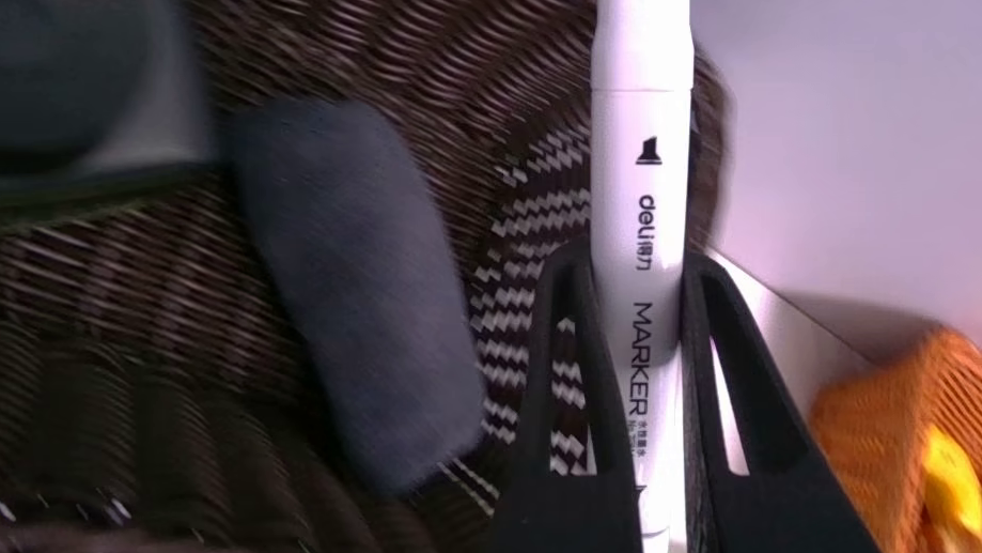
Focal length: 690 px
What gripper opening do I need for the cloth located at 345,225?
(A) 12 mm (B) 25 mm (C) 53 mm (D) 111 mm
C
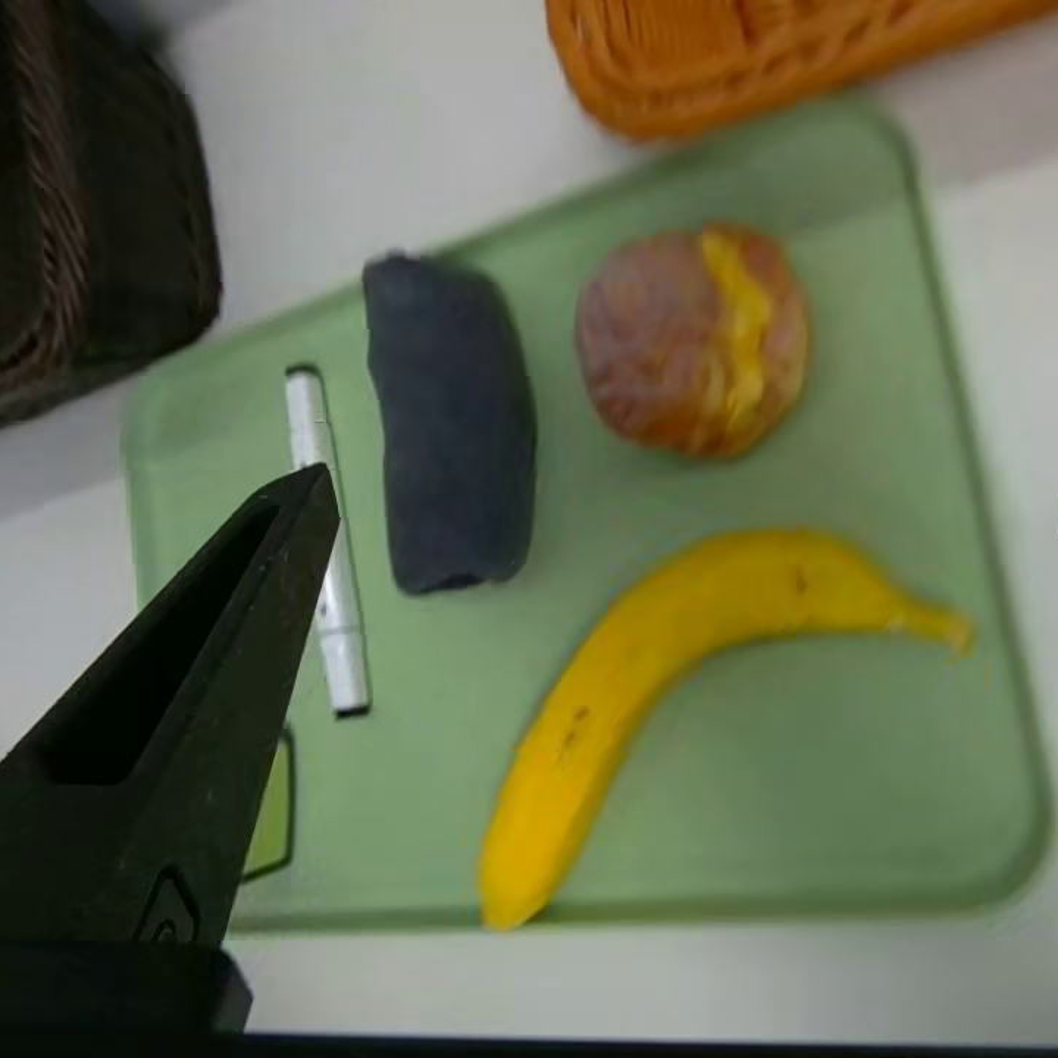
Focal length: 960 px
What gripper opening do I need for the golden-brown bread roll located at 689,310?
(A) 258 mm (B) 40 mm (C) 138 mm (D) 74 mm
D
